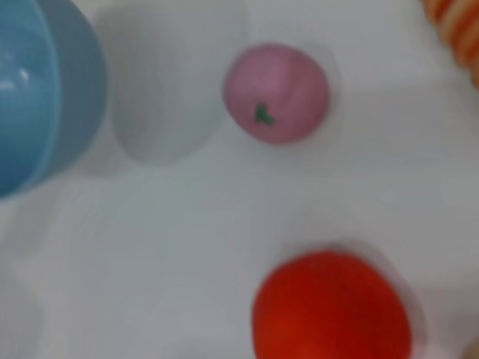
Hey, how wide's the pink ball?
6.3 cm.

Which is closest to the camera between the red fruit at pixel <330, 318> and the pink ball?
The red fruit.

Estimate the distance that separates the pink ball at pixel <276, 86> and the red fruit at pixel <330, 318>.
13.3 cm.

